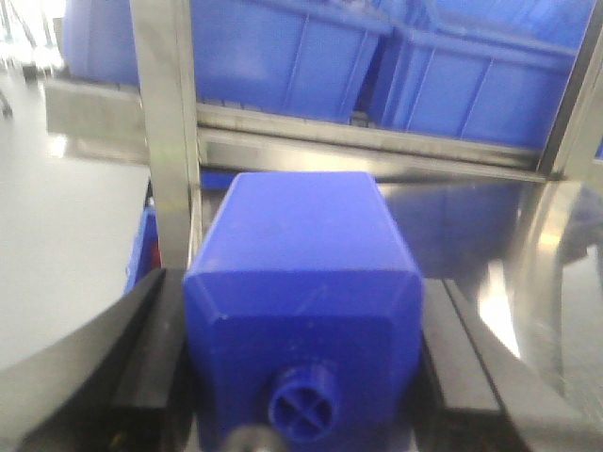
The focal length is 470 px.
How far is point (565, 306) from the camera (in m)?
0.479
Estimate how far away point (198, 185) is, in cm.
64.2
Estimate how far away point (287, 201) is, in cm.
10.9
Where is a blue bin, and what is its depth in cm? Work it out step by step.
Pixel: (493, 88)
Opposite edges: (463, 137), (478, 30)
Apparent size = sqrt((478 - 463)^2 + (137 - 30)^2) = 108 px
Actual size ≈ 16.4 cm
Distance from the camera = focal length * actual size / apparent size = 470 * 16.4 / 108 = 71.4 cm
